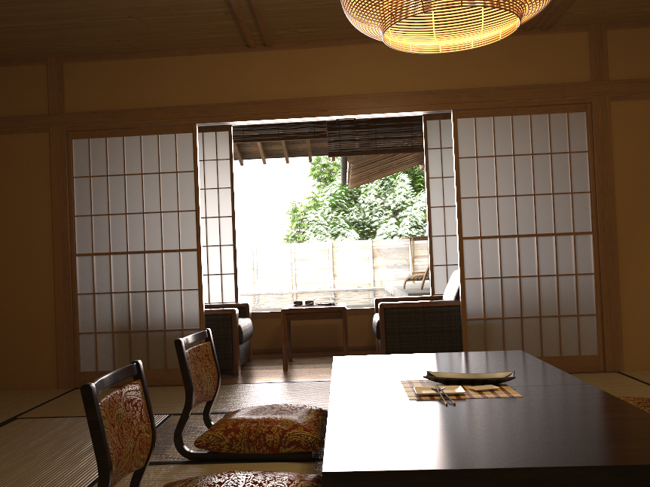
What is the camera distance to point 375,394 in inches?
99.7

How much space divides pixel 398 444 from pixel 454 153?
340 centimetres

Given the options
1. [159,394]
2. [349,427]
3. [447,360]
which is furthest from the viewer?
[159,394]

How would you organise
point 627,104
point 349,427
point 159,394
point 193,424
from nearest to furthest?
point 349,427 < point 193,424 < point 159,394 < point 627,104

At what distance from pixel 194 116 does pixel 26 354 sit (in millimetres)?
2194

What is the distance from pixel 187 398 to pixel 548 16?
3.57m

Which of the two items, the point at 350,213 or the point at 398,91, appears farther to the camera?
the point at 350,213

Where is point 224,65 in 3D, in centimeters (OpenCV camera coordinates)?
(-75, -133, 497)

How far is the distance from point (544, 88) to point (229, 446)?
3.46 meters

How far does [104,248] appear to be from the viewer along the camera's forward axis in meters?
8.56

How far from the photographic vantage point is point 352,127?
6680mm

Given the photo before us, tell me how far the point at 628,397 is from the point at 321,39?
10.4ft

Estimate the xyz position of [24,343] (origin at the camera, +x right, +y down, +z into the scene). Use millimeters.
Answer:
(-2264, 755, 4951)

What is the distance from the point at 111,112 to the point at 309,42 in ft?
5.14

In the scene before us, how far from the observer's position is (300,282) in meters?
12.7

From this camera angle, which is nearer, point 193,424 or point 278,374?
point 193,424

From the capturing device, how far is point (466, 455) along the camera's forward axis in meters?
1.71

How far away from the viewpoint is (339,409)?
2.29 meters

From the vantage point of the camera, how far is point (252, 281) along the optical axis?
1271 cm

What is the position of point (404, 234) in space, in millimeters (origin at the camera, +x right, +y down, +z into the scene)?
(1954, -222, 16618)

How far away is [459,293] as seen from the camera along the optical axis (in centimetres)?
493

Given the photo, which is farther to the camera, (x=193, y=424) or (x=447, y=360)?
(x=193, y=424)

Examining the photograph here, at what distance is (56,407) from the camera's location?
13.9 feet
